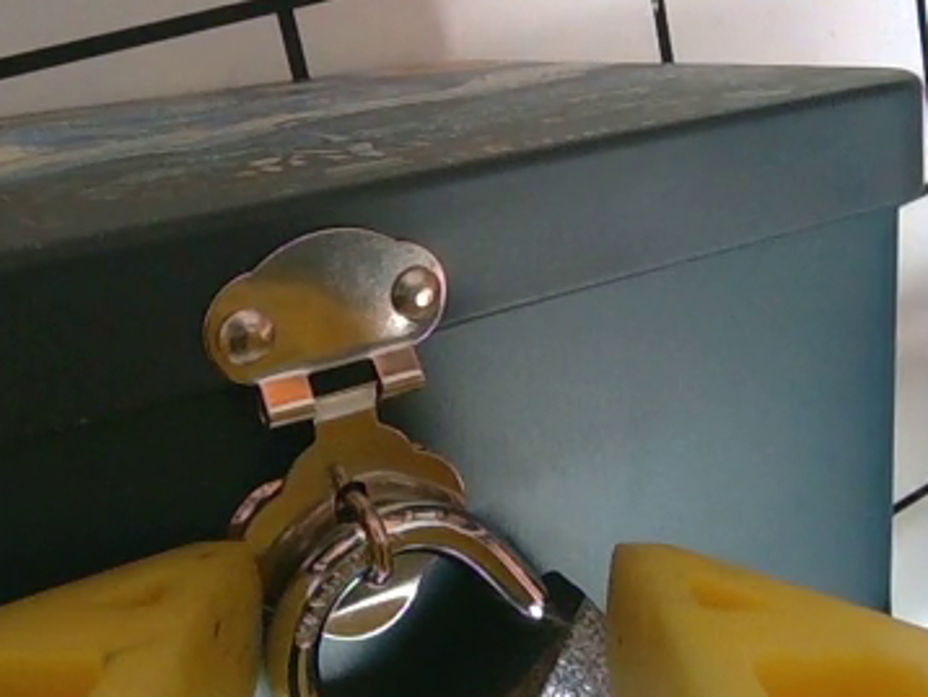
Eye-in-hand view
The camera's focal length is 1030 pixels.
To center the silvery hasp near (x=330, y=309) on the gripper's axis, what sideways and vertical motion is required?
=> Left: 0.9 centimetres, then up: 2.6 centimetres
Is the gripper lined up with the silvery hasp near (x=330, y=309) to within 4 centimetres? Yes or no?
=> Yes
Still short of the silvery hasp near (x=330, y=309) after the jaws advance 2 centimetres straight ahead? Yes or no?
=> No
